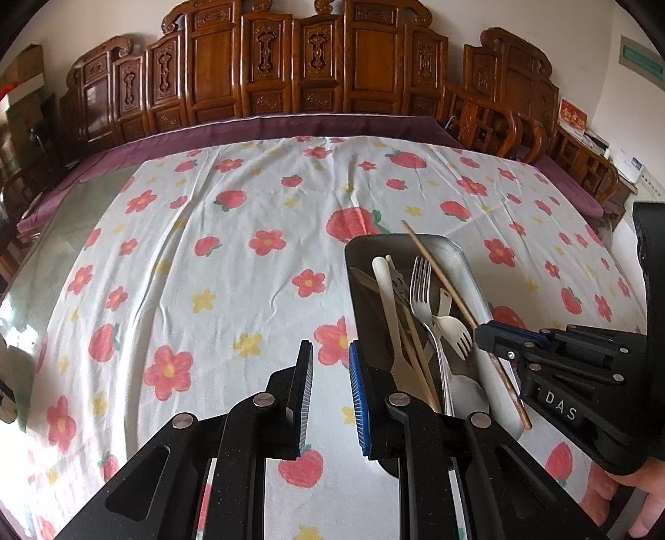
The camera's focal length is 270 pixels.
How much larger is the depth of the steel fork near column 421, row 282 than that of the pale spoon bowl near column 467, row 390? Approx. 2.0 inches
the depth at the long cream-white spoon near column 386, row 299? Approx. 8.9 inches
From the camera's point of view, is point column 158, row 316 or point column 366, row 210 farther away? Point column 366, row 210
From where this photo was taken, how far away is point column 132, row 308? Approx. 9.6 inches
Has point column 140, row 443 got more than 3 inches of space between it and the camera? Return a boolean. True
